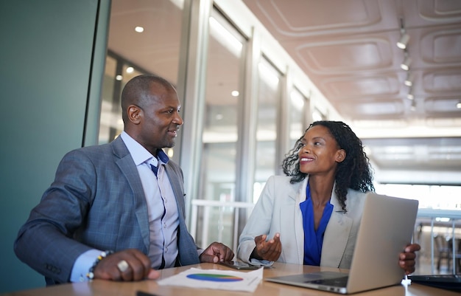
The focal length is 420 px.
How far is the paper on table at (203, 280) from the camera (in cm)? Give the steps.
Opposite edges: (158, 280), (261, 280)
Actual size: about 25.7 cm
Apparent size = 261 - 158 = 103 px
Depth = focal length * actual size / apparent size = 420 * 25.7 / 103 = 104.8 cm
